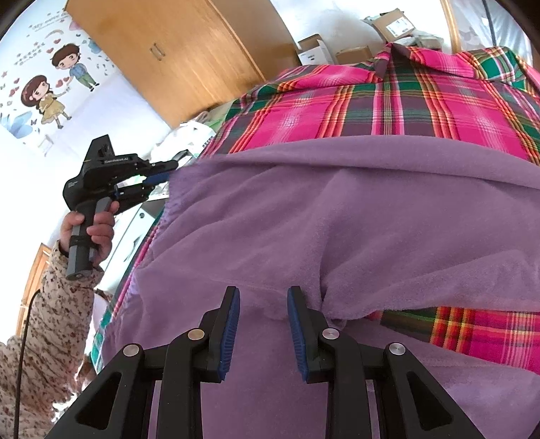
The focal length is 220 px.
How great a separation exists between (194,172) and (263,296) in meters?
0.212

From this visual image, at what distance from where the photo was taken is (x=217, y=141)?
374 millimetres

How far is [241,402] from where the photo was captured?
0.366ft

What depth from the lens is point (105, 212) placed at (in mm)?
240

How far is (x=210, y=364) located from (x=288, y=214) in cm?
14.2

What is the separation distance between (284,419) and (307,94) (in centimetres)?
42.4

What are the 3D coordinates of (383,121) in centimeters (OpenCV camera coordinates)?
(13.2, -11.6, 21.5)

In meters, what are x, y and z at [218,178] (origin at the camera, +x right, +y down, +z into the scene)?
(-0.063, -0.050, 0.262)

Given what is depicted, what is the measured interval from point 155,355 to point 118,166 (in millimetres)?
259

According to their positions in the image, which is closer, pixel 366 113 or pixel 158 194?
pixel 366 113

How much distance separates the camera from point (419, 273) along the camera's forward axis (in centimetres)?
10.8

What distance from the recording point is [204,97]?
982 millimetres

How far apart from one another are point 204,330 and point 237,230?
12.6 centimetres

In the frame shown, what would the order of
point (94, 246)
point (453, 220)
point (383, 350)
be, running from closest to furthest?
point (383, 350)
point (453, 220)
point (94, 246)

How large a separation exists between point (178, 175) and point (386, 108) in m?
0.301

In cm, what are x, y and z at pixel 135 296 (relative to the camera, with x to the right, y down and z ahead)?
(-16.6, 9.2, 22.2)

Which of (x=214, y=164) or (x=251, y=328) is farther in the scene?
(x=214, y=164)

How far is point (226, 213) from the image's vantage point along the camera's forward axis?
22.4 cm

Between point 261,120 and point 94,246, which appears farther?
point 261,120

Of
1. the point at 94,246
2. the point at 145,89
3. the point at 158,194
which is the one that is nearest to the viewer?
the point at 94,246

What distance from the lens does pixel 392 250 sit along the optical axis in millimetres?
124

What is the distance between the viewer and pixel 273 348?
0.419ft

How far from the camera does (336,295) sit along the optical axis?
0.391 ft
